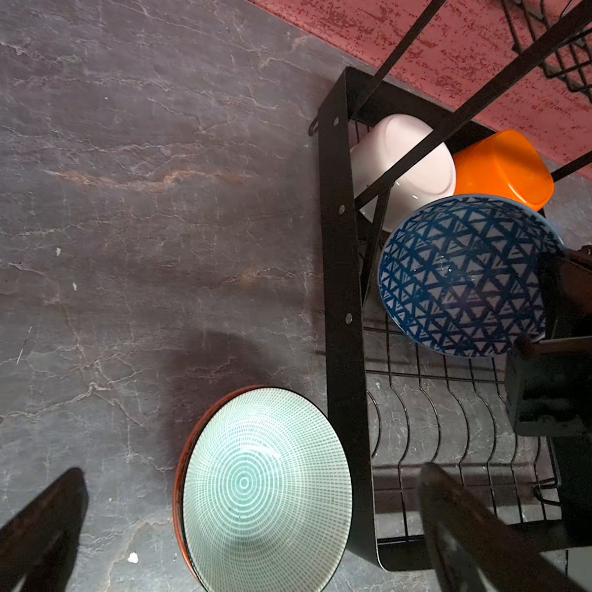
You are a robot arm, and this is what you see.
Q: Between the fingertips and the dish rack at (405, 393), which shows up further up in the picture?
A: In the picture, the dish rack at (405, 393) appears further up.
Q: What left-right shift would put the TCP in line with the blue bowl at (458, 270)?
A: Estimate: 16.1cm to the right.
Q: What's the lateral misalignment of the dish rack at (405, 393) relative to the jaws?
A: Best guess: 15.6cm to the right.
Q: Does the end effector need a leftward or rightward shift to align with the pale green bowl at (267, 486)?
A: I'm going with right.
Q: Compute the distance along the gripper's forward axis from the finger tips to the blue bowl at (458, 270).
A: 17.3cm ahead.
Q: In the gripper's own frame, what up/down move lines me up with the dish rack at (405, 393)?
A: The up/down offset of the dish rack at (405, 393) from the tool axis, in the end effector's frame, is 14.5cm down.
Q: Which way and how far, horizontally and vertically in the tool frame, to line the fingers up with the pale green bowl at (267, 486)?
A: It's 1.3cm to the right and 13.5cm down in the gripper's frame.
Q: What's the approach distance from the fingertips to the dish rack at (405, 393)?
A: About 19.3cm.
